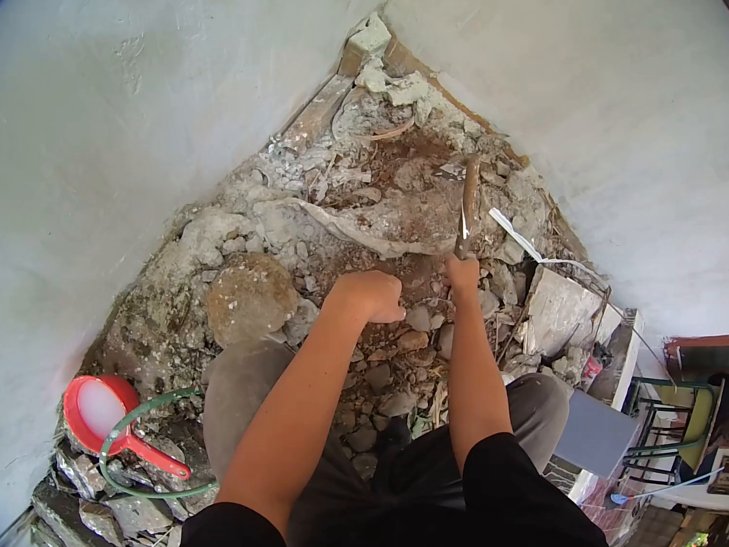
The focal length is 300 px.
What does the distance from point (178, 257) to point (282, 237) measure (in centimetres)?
22.9

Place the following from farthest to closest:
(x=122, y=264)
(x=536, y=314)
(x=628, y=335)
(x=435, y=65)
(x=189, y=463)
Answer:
(x=628, y=335) > (x=536, y=314) > (x=435, y=65) > (x=189, y=463) > (x=122, y=264)

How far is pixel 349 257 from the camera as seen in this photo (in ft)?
2.090

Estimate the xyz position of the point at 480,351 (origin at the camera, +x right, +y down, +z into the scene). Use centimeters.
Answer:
(17.6, 11.8, 41.5)

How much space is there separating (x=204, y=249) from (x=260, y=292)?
17.9 centimetres

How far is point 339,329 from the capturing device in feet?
0.965

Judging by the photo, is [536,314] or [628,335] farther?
[628,335]

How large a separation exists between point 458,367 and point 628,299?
3.265 ft

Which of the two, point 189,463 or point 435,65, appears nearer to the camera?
point 189,463

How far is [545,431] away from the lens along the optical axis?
34.4 cm

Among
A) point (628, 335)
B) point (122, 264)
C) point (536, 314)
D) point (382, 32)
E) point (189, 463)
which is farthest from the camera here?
point (628, 335)

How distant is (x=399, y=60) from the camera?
25.78 inches

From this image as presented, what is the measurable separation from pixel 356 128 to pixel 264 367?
676 mm

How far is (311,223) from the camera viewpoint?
0.617m

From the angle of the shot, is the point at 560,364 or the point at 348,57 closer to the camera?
the point at 348,57

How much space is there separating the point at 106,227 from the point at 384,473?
699mm

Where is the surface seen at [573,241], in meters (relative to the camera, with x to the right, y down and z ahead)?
(0.694, -0.109, 0.807)

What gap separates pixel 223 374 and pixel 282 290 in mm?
242

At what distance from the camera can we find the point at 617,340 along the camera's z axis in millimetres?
820

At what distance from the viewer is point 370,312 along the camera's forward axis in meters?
0.313

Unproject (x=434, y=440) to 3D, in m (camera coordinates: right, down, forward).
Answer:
(0.140, 0.333, 0.514)

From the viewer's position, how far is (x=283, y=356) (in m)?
0.322

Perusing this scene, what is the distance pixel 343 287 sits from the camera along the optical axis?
315 mm
